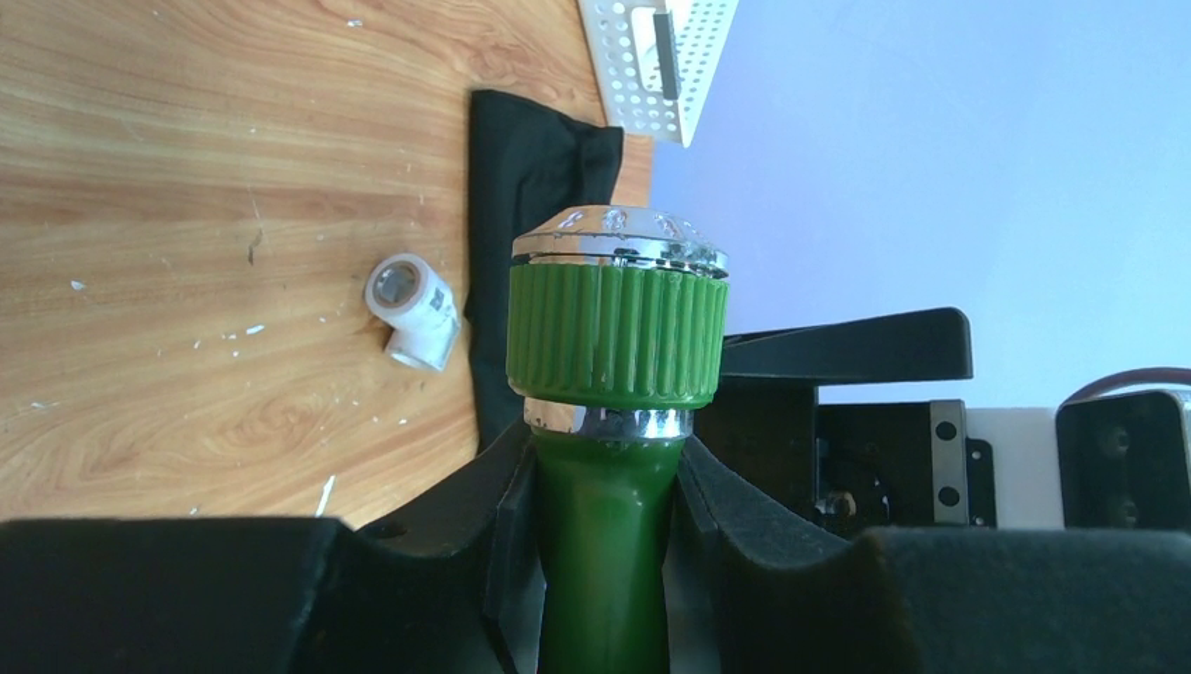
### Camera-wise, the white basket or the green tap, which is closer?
The green tap is closer to the camera.

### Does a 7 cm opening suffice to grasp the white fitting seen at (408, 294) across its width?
yep

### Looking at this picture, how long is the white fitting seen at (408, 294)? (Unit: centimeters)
That's around 6.6 cm.

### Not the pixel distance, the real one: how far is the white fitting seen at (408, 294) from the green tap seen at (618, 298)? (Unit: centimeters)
Just about 25.2 cm.

